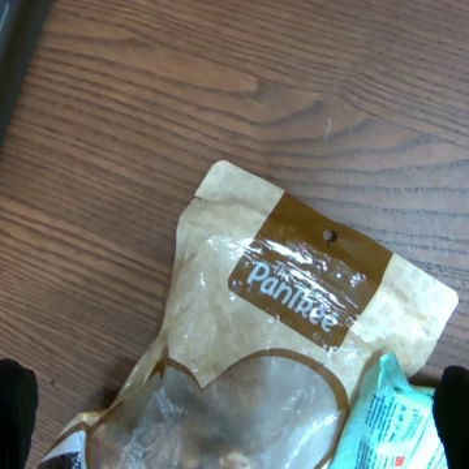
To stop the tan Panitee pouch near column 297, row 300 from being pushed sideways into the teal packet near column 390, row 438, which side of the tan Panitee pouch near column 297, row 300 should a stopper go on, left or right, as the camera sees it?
right

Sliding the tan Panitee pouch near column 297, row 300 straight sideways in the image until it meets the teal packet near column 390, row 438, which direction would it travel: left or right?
right

